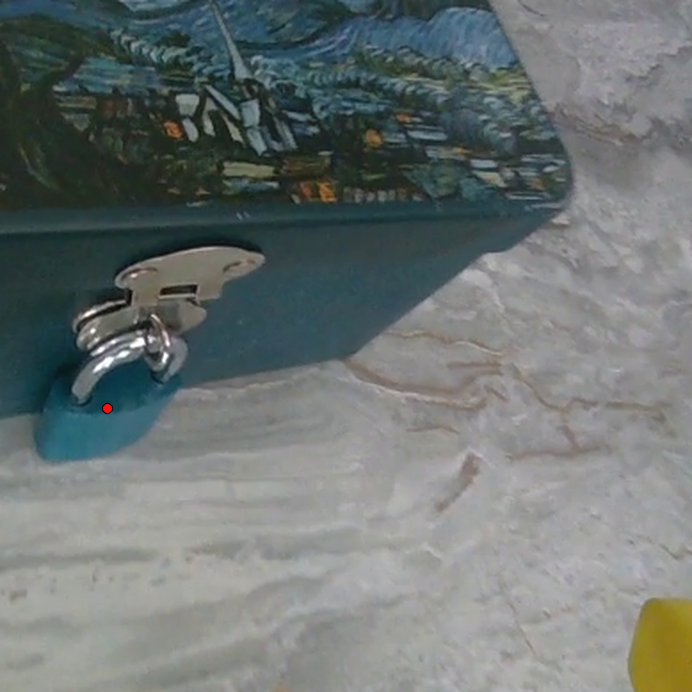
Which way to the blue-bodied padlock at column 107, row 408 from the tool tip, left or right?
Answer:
left
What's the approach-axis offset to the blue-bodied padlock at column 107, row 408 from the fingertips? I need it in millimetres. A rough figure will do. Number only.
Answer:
44
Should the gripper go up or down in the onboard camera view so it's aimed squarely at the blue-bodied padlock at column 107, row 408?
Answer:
up
